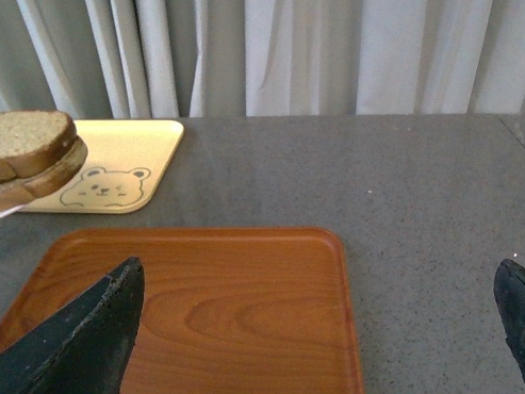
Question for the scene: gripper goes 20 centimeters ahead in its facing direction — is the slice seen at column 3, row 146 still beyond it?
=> yes
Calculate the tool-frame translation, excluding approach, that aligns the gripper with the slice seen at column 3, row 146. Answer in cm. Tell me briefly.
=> Go 25.4 centimeters left and 9.2 centimeters down.
